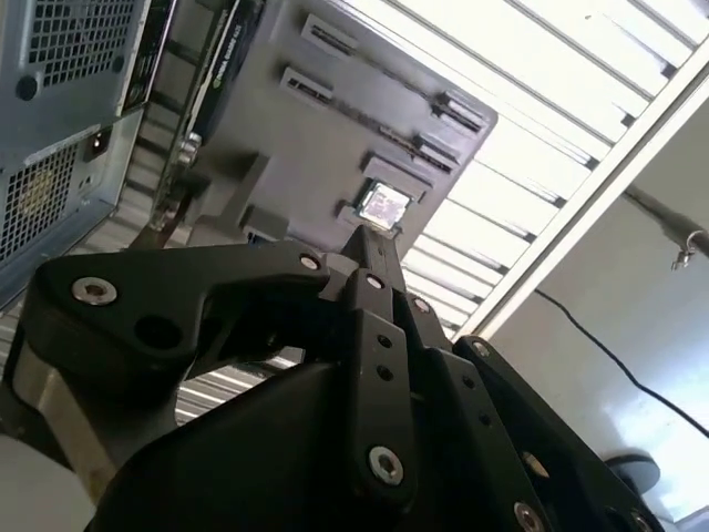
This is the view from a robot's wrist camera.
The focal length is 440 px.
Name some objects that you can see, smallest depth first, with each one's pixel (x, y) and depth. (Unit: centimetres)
gray metal computer case: [69, 128], 23.0 cm
silver CPU chip: [383, 206], 35.7 cm

